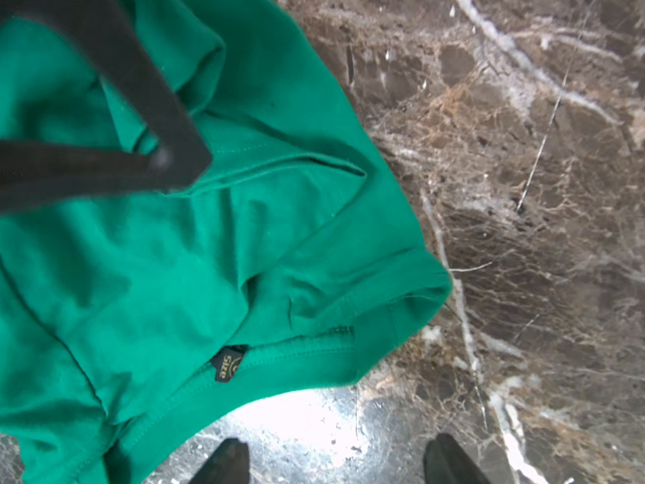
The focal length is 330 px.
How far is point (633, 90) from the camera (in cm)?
14.4
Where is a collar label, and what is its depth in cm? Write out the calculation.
Pixel: (228, 363)
Endpoints: (215, 379), (235, 345)
Size in the image = sqrt((235 - 215)**2 + (379 - 345)**2) = 39 px
Actual size ~ 1.9 cm
Depth = focal length * actual size / size in the image = 330 * 1.9 / 39 = 16.1 cm
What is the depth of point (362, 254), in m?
0.149
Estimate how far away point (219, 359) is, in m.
0.158
